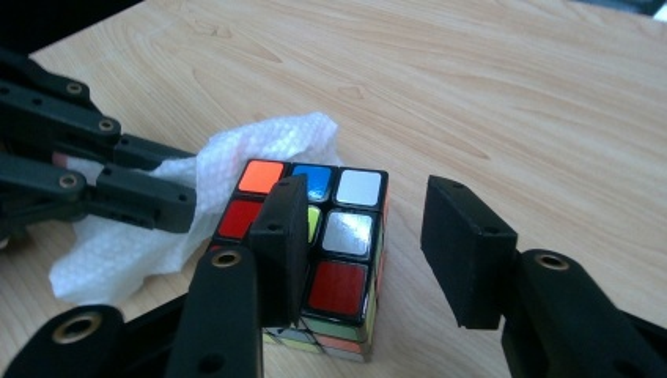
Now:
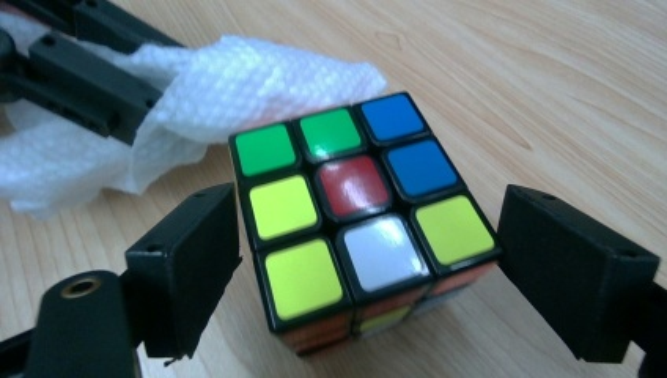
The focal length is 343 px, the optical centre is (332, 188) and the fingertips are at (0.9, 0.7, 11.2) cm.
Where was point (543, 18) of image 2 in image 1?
[474, 46]
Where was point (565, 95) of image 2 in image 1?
[506, 106]
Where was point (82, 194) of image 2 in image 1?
[132, 284]
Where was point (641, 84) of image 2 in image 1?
[564, 84]
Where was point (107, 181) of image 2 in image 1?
[150, 268]
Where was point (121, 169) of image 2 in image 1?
[160, 253]
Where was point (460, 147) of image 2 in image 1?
[429, 169]
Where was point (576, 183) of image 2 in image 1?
[532, 178]
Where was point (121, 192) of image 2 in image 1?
[160, 275]
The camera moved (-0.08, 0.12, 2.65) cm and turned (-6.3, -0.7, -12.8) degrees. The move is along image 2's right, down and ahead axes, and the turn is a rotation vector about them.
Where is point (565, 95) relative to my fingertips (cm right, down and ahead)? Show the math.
Same point in image 1: (506, 106)
Lens distortion: small
Corrected for the turn = (506, 106) rotated by (6.3, 0.7, 12.8) degrees = (535, 108)
Parallax in x = 535 - 565 = -30 px
Pixels from centre = 535 - 332 = 203 px
Depth = (focal length * move right - pixels from centre * move ahead) / parallax = (343 * (-0.08) - 203 * 2.65) / (-30) = (-27.44 - 537.95) / (-30) = -565.39 / (-30) = 18.8 cm
Right of the camera ~ 12.9 cm
Down from the camera ~ -5.2 cm
From the fingertips = (right, down, depth) - fingertips = (12.9, -5.2, 18.8) - (0.9, 0.7, 11.2) = (12.0, -5.9, 7.6) cm
Between the fingers? no
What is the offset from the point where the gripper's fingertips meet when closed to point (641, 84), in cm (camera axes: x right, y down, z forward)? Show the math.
Same point in image 1: (564, 84)
Lens distortion: small
Corrected for the turn = (564, 84) rotated by (6.3, 0.7, 12.8) degrees = (600, 98)
Parallax in x = 600 - 641 = -41 px
Pixels from centre = 600 - 332 = 268 px
Depth = (focal length * move right - pixels from centre * move ahead) / parallax = (343 * (-0.08) - 268 * 2.65) / (-41) = (-27.44 - 710.2) / (-41) = -737.64 / (-41) = 18.0 cm
Right of the camera = (x - centre x) * depth / focal length = (641 - 332) * 18.0 / 343 = 16.2 cm
Down from the camera = (y - centre y) * depth / focal length = (84 - 188) * 18.0 / 343 = -5.5 cm
From the fingertips = (right, down, depth) - fingertips = (16.2, -5.5, 18.0) - (0.9, 0.7, 11.2) = (15.3, -6.2, 6.8) cm
Between the fingers? no
